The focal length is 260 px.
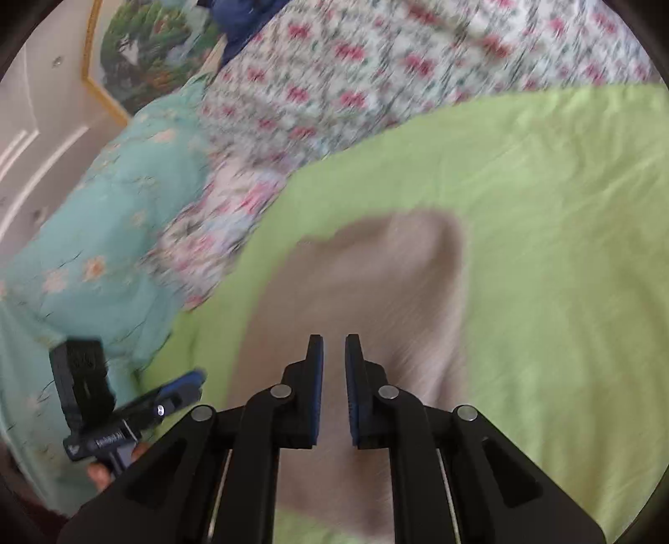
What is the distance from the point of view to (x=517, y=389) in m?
0.130

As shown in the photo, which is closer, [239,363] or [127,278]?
[239,363]

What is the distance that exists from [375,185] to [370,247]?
0.623 ft

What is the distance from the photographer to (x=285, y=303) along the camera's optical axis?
0.245 metres

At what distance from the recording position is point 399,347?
148 mm

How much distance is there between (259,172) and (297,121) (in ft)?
0.616

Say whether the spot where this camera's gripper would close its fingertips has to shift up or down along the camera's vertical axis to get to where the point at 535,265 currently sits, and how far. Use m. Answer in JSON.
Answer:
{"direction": "up", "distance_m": 0.046}

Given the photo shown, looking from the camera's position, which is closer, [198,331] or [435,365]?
[435,365]

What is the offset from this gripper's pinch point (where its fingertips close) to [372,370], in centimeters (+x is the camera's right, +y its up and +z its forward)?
(1.4, 0.0, -3.5)

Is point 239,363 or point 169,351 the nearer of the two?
point 239,363

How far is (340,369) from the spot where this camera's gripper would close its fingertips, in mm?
49

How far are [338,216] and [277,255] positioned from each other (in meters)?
0.136

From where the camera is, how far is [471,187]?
0.251 meters

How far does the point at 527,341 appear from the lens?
0.143 meters

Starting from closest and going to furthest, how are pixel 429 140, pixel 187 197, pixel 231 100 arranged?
1. pixel 429 140
2. pixel 231 100
3. pixel 187 197

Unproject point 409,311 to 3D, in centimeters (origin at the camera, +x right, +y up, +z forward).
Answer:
(5.0, -2.3, 16.1)

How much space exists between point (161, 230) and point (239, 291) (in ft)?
1.041

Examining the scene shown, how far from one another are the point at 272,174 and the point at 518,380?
652 mm

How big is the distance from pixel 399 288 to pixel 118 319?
2.085 ft

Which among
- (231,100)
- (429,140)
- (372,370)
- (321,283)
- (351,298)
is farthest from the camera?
(231,100)

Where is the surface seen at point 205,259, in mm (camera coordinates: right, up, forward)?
(-305, 42, 564)

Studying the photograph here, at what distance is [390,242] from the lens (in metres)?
0.202

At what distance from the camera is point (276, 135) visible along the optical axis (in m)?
0.542

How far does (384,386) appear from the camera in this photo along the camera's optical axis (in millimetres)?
81

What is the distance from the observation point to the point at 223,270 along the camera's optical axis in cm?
58.0

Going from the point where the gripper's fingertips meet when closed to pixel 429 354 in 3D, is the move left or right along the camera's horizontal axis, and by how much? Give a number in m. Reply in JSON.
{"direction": "right", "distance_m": 0.055}

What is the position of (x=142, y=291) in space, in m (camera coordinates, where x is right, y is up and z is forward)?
(-0.485, -0.037, 0.521)
